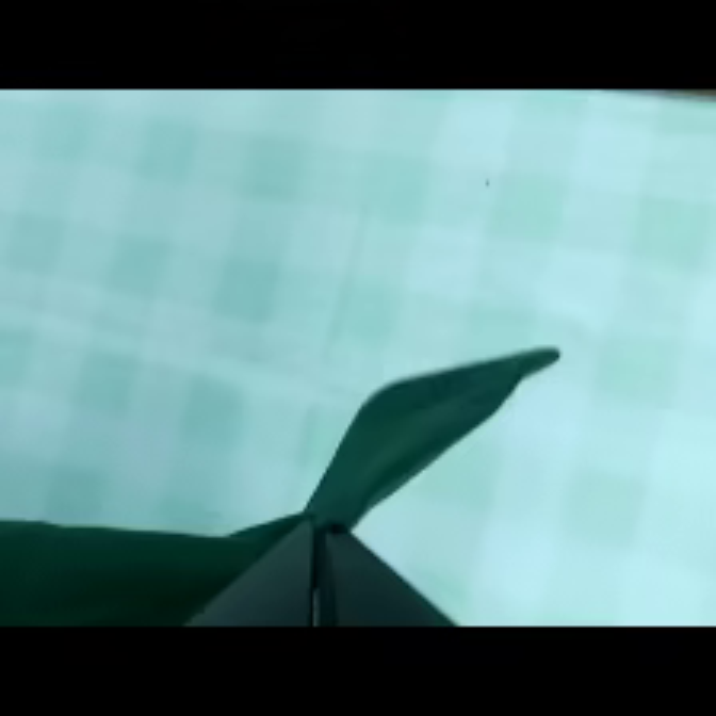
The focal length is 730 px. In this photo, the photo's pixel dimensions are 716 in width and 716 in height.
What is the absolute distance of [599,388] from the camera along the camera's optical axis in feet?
1.397

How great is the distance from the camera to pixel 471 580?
43.1 centimetres

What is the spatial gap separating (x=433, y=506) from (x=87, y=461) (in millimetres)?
229

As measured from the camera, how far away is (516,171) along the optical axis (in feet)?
1.475

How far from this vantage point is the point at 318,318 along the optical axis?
0.467 m

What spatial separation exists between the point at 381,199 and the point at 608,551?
25.1 centimetres

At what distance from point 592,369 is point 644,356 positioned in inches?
1.13

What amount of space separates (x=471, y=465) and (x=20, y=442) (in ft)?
0.987

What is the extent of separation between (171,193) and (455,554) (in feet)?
0.991

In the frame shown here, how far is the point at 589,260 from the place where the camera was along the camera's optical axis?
1.427 ft

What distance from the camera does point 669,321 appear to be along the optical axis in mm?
422

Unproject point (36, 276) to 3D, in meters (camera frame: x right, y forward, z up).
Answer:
(-0.193, 0.516, 0.085)

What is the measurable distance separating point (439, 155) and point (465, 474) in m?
0.201

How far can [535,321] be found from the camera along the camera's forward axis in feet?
1.439

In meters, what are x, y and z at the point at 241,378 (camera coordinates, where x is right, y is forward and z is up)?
(-0.045, 0.476, 0.012)

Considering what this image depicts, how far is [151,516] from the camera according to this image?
1.574 ft

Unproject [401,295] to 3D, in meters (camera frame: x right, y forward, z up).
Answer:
(0.056, 0.457, 0.064)

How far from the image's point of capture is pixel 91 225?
0.512 metres
